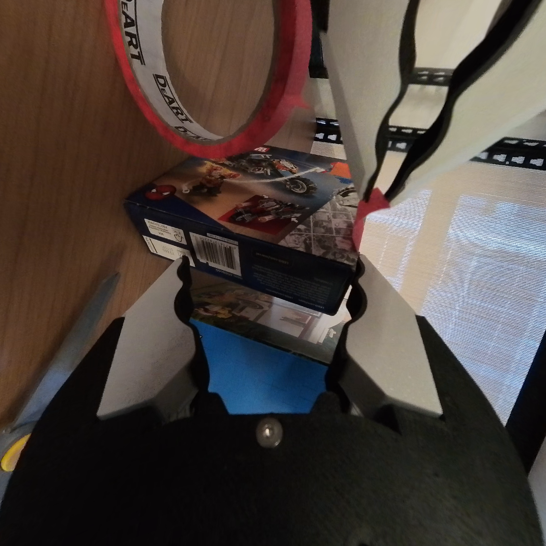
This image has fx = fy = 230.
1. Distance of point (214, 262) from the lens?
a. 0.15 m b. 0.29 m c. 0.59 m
a.
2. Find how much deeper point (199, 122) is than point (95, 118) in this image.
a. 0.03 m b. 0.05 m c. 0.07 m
c.
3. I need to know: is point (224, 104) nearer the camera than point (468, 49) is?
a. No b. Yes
b.
